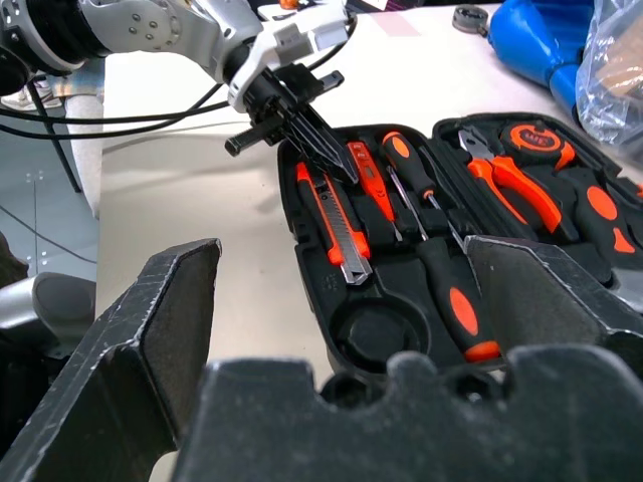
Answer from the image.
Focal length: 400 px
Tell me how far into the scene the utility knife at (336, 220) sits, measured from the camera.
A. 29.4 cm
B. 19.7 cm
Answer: A. 29.4 cm
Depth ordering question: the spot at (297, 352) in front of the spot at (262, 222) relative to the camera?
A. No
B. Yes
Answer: B. Yes
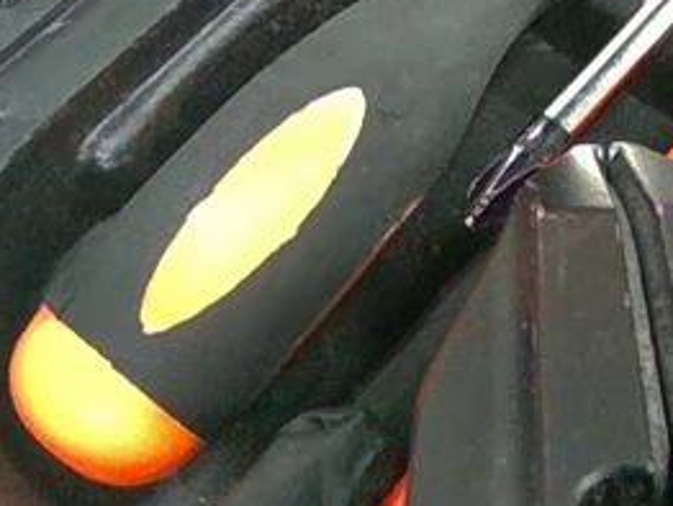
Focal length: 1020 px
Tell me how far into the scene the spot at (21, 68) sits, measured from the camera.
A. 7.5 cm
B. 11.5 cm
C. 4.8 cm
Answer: B. 11.5 cm
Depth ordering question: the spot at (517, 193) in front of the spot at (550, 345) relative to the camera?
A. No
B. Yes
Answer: A. No
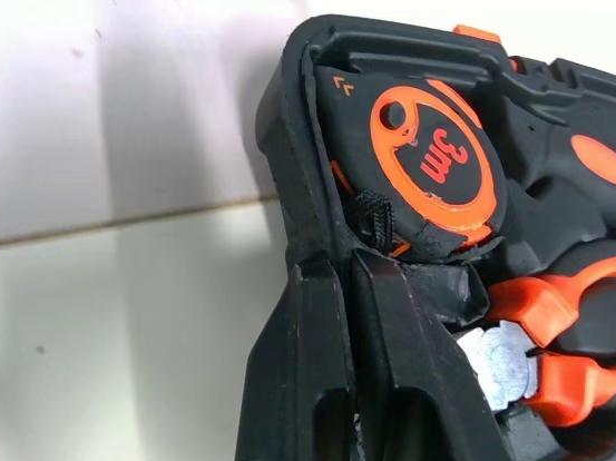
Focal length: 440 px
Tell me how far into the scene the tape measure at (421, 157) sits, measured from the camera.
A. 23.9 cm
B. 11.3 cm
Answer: B. 11.3 cm
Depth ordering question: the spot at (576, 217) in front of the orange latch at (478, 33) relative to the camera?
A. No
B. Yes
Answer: B. Yes
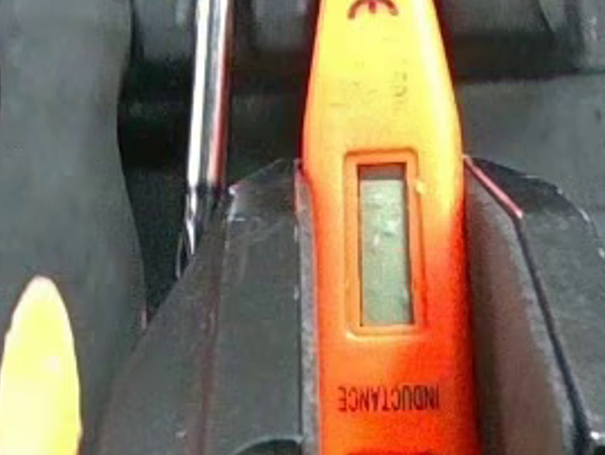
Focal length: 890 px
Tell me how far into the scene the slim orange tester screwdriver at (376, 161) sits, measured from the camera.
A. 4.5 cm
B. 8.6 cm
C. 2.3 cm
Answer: B. 8.6 cm
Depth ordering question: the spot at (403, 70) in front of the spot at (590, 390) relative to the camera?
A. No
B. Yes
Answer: A. No
